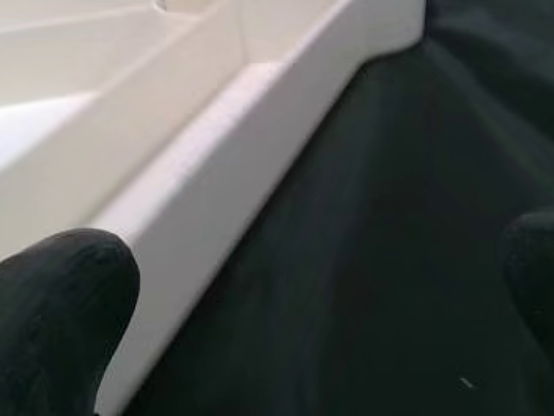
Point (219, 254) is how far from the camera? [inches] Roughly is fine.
7 inches

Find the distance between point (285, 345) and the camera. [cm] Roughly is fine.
16 centimetres

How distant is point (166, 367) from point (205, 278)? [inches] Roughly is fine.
1 inch

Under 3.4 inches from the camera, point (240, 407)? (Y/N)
N

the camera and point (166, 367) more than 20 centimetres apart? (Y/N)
N

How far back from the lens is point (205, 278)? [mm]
172 millimetres

